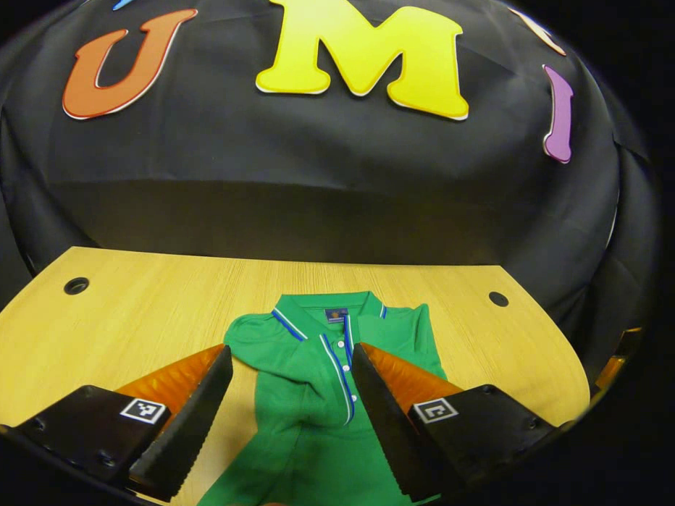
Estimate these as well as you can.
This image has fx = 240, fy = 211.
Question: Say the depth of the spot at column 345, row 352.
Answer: Around 28.5 centimeters.

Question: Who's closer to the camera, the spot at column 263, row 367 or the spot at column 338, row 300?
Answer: I'd say the spot at column 263, row 367.

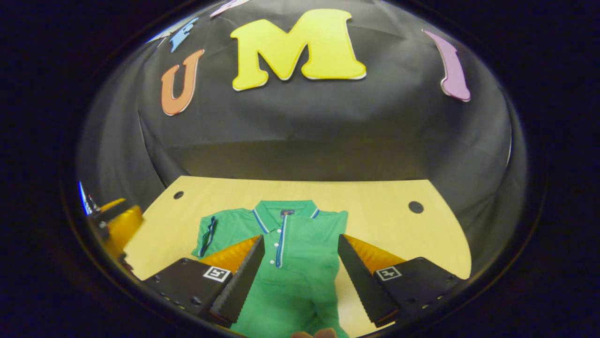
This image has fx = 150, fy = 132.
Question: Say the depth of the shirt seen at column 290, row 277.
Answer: Around 22.0 centimeters.

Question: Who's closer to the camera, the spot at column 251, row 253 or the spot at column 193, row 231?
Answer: I'd say the spot at column 251, row 253.

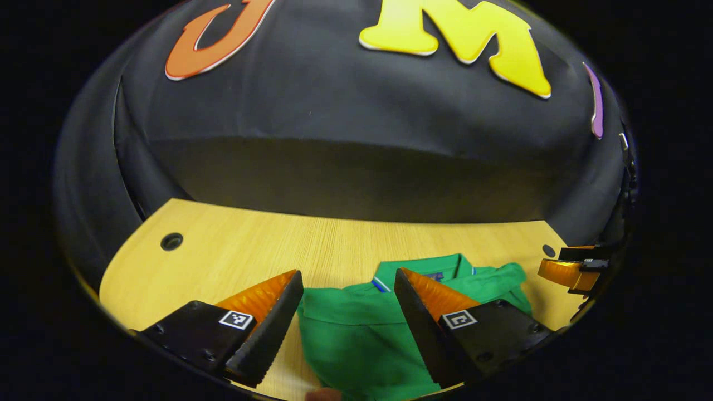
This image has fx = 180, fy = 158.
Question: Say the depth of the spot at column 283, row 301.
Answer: Around 9.8 centimeters.

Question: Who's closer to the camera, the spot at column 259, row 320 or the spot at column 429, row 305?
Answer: I'd say the spot at column 259, row 320.

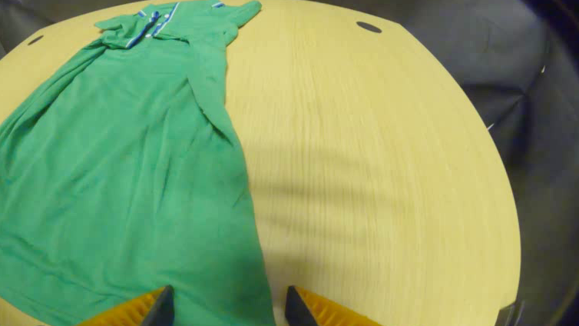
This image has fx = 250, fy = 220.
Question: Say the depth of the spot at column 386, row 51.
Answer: Around 36.6 centimeters.

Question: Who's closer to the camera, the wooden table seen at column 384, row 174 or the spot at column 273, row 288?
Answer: I'd say the spot at column 273, row 288.

